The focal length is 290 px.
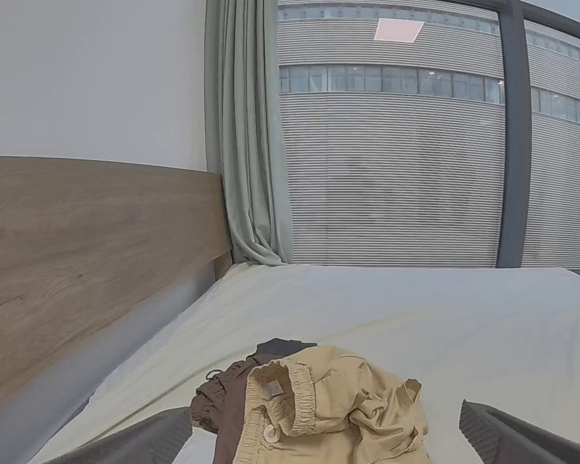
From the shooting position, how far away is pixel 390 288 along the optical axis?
1.086m

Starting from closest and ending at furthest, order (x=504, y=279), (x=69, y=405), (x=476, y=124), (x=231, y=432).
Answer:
(x=231, y=432) → (x=69, y=405) → (x=504, y=279) → (x=476, y=124)

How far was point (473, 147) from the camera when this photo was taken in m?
1.413

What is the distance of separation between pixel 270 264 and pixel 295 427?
1118 millimetres

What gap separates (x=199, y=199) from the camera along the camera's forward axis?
3.841ft

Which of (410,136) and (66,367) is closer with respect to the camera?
(66,367)

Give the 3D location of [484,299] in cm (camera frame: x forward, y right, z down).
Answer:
(90.7, 72.4, 23.8)

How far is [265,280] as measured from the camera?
120.8 centimetres

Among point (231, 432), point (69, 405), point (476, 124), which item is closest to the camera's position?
point (231, 432)

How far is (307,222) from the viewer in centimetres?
156.5

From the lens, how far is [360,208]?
152.9cm

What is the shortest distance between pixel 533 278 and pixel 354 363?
131.3 centimetres

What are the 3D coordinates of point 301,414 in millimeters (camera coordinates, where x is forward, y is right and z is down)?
(321, 11, 232)

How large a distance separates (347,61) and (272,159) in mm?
696

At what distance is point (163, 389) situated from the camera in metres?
0.512

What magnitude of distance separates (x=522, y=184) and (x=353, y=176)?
3.151ft

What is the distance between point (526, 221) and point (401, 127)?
87.8 centimetres

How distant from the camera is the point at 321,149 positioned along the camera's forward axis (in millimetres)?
1505

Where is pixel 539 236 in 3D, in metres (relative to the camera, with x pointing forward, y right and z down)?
(1.303, 1.441, -0.012)

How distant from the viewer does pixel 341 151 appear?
4.908 ft

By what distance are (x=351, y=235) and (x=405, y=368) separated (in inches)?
40.56

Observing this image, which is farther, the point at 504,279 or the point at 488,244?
the point at 488,244

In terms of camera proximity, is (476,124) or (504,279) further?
(476,124)
